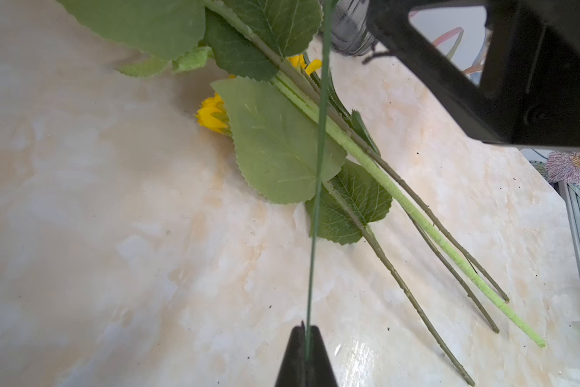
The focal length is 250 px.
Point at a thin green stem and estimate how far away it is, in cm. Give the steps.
Location: (367, 233)
Endpoints: (328, 182), (474, 384)
Size in the image = sqrt((474 - 328)^2 + (384 - 182)^2) = 249 px
True size: about 20.4 cm
Depth = focal length * true size / size in the image = 250 * 20.4 / 249 = 20.5 cm
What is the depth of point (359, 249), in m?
0.209
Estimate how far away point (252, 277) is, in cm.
16.0
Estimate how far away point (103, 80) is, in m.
0.160
